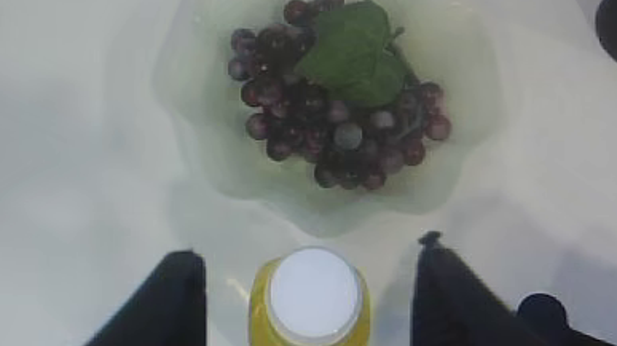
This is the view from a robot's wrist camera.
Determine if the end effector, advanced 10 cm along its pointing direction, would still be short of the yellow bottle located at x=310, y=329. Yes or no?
Yes.
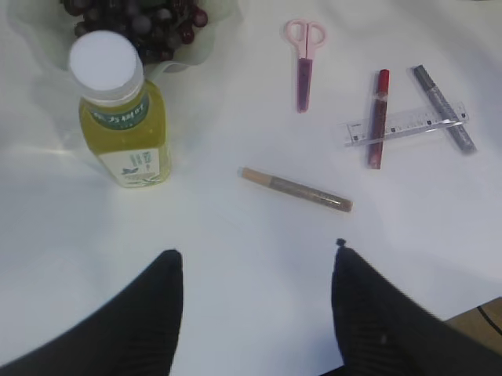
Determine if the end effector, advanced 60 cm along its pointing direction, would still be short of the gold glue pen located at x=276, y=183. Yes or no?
No.
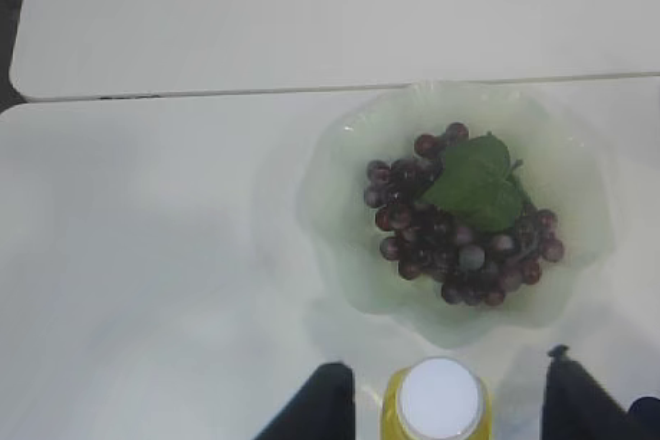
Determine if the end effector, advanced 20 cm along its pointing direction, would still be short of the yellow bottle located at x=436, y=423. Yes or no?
No.
